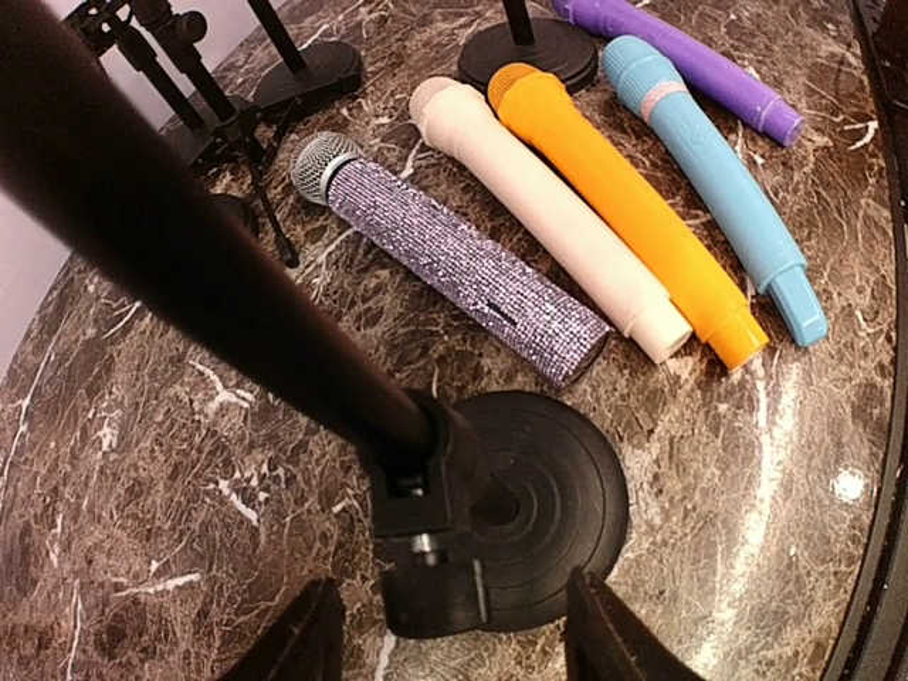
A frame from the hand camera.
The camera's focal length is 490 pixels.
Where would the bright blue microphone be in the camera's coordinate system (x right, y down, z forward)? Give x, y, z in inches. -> (5.1, -6.2, 10.0)
